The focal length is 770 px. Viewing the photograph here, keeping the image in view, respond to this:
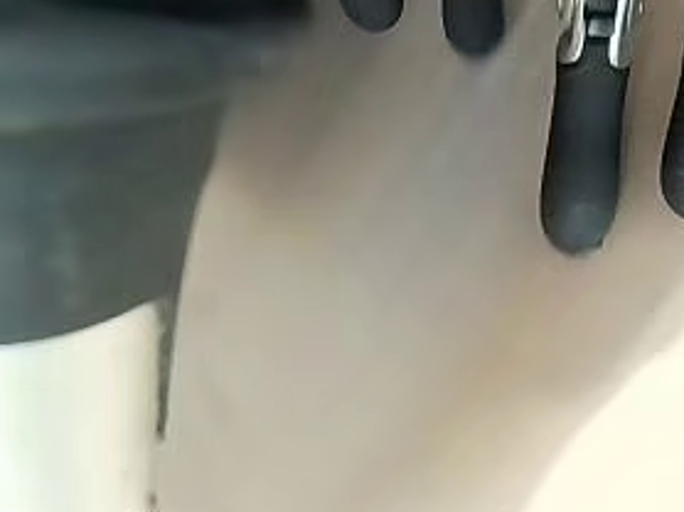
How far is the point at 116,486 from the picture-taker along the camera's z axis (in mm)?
79

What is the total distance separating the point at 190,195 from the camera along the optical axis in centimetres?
6.9

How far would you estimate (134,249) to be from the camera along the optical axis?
2.49 inches

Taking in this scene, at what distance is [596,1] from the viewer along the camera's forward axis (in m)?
0.14

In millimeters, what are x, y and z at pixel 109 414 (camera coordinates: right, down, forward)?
(-20, 14, 72)

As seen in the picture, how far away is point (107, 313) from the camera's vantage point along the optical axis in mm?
65

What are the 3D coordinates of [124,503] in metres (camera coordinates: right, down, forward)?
(-0.021, 0.024, 0.082)

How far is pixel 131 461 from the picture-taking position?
0.258ft

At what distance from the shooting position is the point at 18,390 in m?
0.07

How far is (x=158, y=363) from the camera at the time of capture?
0.258 ft

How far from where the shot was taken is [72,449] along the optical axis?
2.90 inches

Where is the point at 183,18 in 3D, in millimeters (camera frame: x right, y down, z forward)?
(-11, -16, 55)
